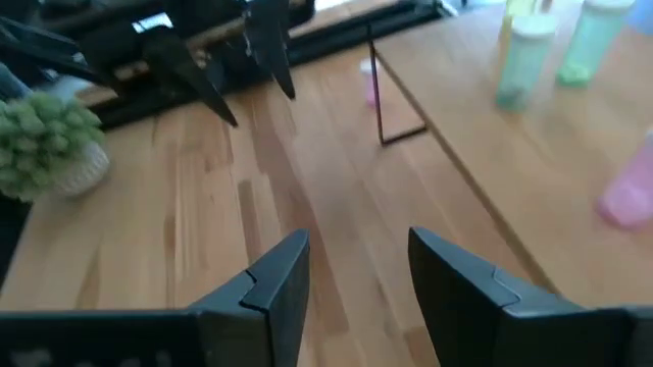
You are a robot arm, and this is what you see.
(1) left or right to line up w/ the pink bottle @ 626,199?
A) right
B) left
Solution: A) right
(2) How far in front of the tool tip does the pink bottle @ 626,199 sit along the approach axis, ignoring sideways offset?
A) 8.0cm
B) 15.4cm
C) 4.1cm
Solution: A) 8.0cm
